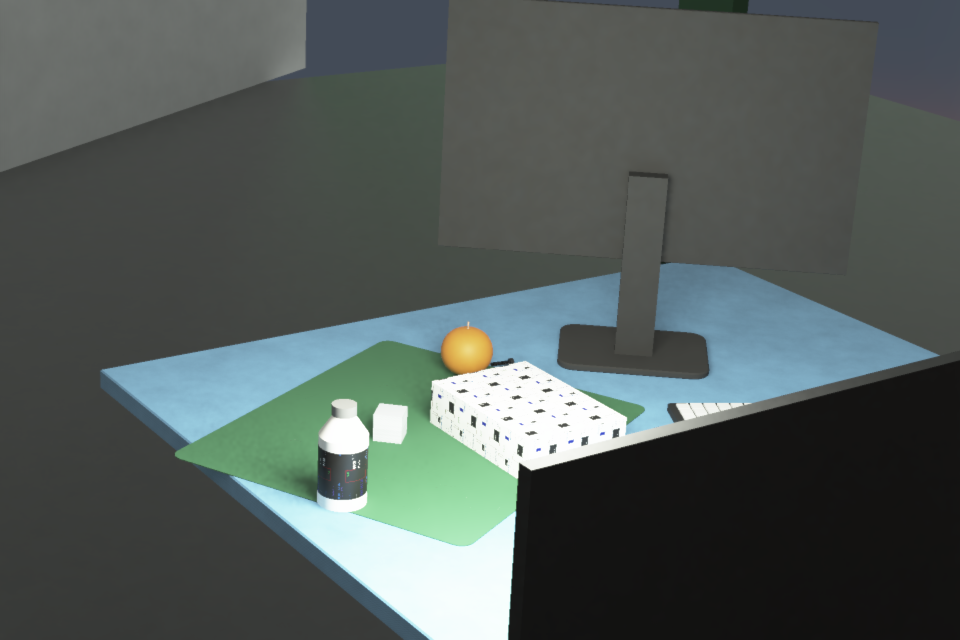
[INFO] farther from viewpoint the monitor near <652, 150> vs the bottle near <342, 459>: the monitor
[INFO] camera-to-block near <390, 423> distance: 7.6 feet
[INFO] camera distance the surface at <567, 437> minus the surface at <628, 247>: -1.1 feet
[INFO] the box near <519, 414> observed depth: 7.5 feet
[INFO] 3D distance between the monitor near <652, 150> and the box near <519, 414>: 1.6 feet
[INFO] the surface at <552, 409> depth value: 7.5 feet
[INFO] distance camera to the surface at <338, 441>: 6.9 feet
